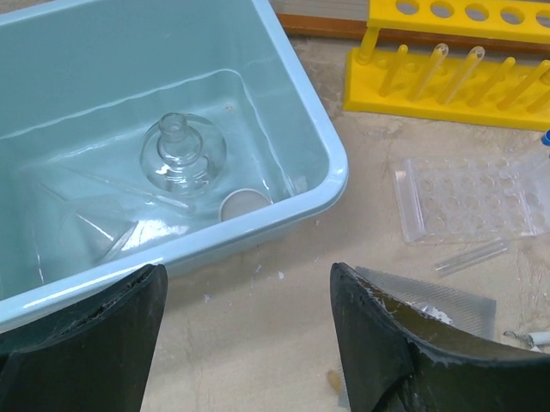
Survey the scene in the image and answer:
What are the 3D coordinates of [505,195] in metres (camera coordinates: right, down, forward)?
(0.232, -0.011, 0.375)

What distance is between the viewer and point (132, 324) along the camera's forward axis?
0.352 feet

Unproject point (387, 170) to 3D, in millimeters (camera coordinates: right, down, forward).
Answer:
(116, -37, 385)

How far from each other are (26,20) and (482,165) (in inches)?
16.61

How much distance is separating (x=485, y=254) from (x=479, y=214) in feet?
0.132

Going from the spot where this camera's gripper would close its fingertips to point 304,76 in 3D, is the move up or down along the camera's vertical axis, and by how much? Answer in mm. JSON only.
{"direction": "up", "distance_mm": 111}

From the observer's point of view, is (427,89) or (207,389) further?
(427,89)

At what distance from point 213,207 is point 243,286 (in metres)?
0.082

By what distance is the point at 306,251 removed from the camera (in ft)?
1.157

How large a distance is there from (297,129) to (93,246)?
224 mm

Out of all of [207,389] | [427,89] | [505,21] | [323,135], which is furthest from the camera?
[427,89]

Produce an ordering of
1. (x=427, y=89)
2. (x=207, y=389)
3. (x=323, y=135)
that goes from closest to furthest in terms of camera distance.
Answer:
(x=323, y=135) < (x=207, y=389) < (x=427, y=89)

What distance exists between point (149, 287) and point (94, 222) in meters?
0.263

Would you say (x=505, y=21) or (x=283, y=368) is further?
(x=505, y=21)

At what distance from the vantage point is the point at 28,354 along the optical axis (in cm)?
6.0

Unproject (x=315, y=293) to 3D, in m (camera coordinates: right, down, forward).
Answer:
(0.037, 0.080, 0.339)

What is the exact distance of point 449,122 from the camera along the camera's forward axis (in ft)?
1.340

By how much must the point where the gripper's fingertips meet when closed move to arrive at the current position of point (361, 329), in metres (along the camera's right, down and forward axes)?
(0.035, 0.008, -0.046)

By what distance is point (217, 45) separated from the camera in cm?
33.9

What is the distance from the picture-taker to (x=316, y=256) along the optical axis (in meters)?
0.352

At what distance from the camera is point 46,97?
0.316 meters

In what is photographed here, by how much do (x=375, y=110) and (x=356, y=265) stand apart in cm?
17.2

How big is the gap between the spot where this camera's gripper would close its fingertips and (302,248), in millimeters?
210

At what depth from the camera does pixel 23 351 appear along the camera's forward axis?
6.1cm

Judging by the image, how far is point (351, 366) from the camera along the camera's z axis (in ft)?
0.371

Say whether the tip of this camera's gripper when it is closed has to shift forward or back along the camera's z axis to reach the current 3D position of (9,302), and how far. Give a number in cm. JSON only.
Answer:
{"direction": "forward", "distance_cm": 4.5}
